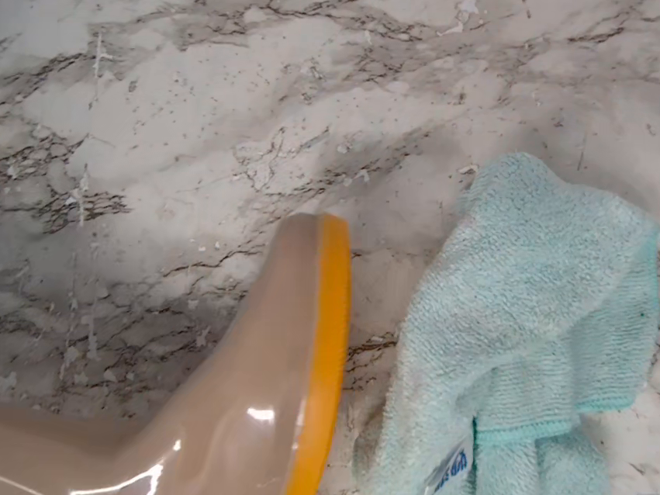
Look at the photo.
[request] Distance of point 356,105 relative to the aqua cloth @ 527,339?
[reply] 0.161 metres.
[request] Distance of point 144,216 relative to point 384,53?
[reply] 0.172 metres.
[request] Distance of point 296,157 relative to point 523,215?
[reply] 0.143 metres.
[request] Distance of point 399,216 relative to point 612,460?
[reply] 0.160 metres.
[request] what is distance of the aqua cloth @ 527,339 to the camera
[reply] 0.214 metres.
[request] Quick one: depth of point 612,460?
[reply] 0.242 metres.
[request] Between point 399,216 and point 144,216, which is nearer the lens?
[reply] Point 399,216.
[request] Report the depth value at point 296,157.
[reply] 0.313 metres.
